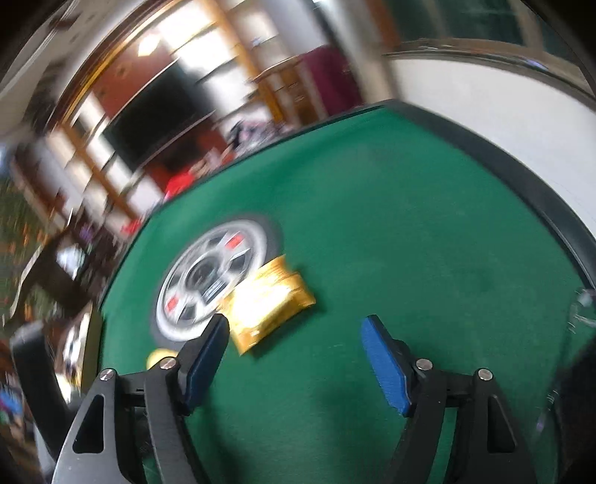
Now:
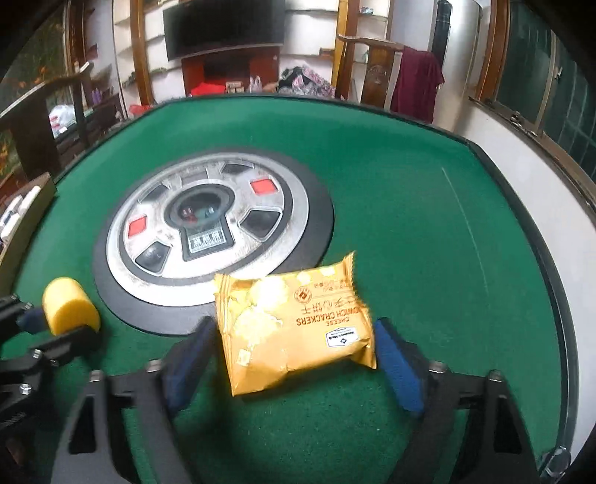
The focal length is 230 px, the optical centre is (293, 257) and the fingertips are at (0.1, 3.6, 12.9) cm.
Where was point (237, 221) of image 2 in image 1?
[226, 270]
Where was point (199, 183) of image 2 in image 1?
[199, 260]
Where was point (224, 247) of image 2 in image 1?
[223, 287]
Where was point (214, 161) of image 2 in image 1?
[202, 241]
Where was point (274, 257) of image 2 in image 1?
[250, 276]
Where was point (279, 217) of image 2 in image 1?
[249, 253]
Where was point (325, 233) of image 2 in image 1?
[279, 244]
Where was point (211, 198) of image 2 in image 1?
[208, 265]
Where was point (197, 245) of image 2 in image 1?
[209, 294]
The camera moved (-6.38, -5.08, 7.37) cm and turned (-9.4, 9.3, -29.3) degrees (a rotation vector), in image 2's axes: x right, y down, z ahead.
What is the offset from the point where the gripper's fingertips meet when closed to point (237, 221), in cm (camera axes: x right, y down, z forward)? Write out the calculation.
Match in image 1: (226, 270)
Lens distortion: small
With the camera's turn undone = (226, 270) rotated by (9.4, -9.3, 29.3) degrees = (195, 186)
Disparity in x = 195 - 237 = -42 px
Pixels from centre = 195 - 293 = -98 px
Depth = (focal length × move right - pixels from centre × move ahead) / disparity = (230 × (-6.38) - (-98) × 7.37) / (-42) = (-1467.4 - (-722.26)) / (-42) = -745.14 / (-42) = 17.7 cm
Right of the camera ≈ -4.5 cm
Down from the camera ≈ -2.8 cm
Offset = (right, down, depth) - fingertips = (-4.5, -2.8, 17.7) - (0.1, 3.6, 12.9) = (-4.6, -6.4, 4.8) cm
Would the fingertips close on that exact spot? no
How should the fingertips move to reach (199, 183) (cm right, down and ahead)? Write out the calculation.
Match in image 1: (199, 260)
Lens distortion: significant, but it mostly cancels in the depth
With the camera's turn undone = (199, 260) rotated by (9.4, -9.3, 29.3) degrees = (172, 160)
Disparity in x = 172 - 199 = -27 px
Pixels from centre = 172 - 293 = -121 px
Depth = (focal length × move right - pixels from centre × move ahead) / disparity = (230 × (-6.38) - (-121) × 7.37) / (-27) = (-1467.4 - (-891.77)) / (-27) = -575.63 / (-27) = 21.3 cm
Right of the camera ≈ -9.7 cm
Down from the camera ≈ -7.6 cm
Offset = (right, down, depth) - fingertips = (-9.7, -7.6, 21.3) - (0.1, 3.6, 12.9) = (-9.8, -11.2, 8.4) cm
Would the fingertips close on that exact spot? no
